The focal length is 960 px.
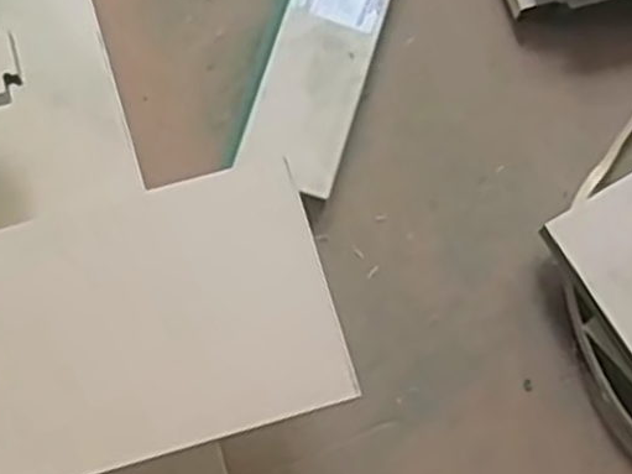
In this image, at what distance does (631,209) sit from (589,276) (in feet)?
0.176

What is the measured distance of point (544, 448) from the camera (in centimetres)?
60.9

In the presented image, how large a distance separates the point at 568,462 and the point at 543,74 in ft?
0.847

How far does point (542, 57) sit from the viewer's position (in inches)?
26.53

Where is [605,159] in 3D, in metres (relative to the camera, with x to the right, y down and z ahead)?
(0.192, -0.053, 0.651)

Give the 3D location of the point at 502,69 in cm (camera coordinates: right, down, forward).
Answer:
(12.7, -11.5, 66.2)

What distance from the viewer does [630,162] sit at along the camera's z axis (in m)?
0.664

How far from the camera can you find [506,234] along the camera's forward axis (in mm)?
641

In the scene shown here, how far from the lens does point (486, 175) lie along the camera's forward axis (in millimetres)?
647

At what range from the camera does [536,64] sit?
0.672m

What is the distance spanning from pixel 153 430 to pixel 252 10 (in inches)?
11.78

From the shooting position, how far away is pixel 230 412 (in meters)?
0.523

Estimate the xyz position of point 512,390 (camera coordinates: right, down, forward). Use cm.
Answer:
(12.3, 9.5, 61.8)

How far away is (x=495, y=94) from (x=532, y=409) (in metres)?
0.208

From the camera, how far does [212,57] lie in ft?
2.142

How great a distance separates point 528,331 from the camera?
63.1 cm

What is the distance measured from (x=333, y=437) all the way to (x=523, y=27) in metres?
0.308

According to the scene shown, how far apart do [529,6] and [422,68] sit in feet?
0.282
